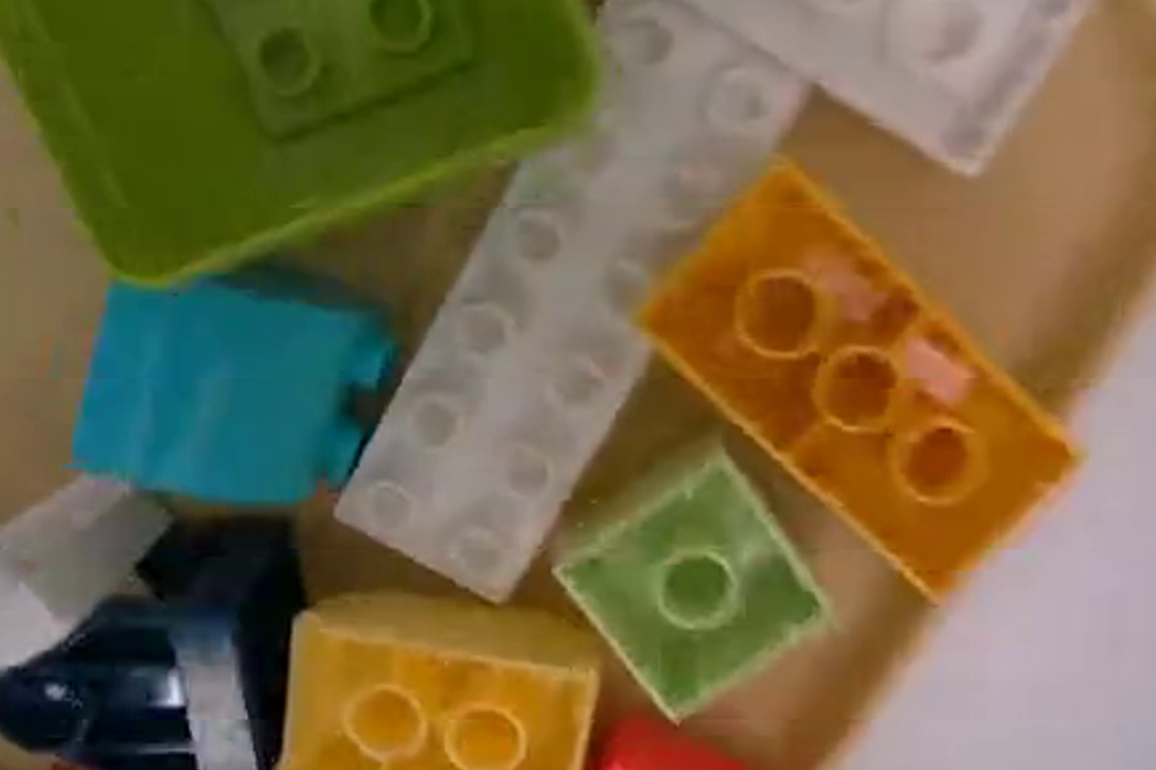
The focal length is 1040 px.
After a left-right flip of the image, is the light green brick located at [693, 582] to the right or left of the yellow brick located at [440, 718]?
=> left
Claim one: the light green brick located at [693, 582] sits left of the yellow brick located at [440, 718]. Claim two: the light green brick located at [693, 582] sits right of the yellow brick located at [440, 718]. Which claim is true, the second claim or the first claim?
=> the second claim
